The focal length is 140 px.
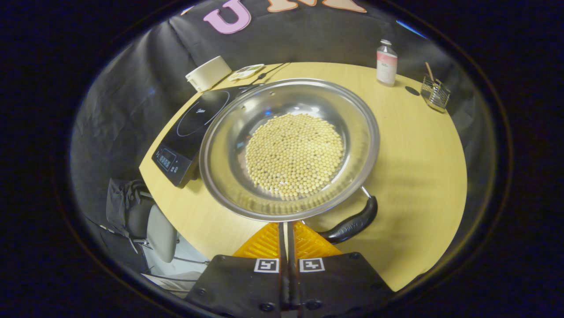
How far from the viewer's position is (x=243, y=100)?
0.246 metres

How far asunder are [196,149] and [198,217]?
163mm

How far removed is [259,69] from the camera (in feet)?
1.717

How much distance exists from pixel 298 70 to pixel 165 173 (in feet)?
1.842

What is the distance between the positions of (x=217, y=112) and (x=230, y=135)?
117 millimetres

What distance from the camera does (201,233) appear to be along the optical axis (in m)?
0.216

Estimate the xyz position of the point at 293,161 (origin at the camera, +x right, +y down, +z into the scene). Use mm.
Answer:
(17, -2, 221)

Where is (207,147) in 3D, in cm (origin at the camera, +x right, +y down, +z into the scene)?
(-12.5, -2.8, 21.1)

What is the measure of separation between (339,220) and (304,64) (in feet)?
2.027

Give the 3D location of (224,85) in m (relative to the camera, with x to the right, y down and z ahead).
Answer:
(-0.271, -0.413, 0.537)

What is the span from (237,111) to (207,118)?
0.386ft

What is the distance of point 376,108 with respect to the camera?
0.246 m

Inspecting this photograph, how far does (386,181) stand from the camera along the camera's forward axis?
0.175m

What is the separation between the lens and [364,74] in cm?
32.7

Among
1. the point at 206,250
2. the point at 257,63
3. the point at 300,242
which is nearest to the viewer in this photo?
the point at 300,242

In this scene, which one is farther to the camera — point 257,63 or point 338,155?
point 257,63

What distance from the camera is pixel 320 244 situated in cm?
8.9

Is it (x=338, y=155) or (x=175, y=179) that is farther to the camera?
(x=175, y=179)

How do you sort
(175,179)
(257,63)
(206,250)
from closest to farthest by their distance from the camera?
(206,250) < (175,179) < (257,63)

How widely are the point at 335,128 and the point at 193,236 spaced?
36.6 cm

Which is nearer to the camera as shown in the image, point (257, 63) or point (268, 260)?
point (268, 260)

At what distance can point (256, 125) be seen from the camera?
0.890 feet

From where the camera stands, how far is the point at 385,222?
147mm
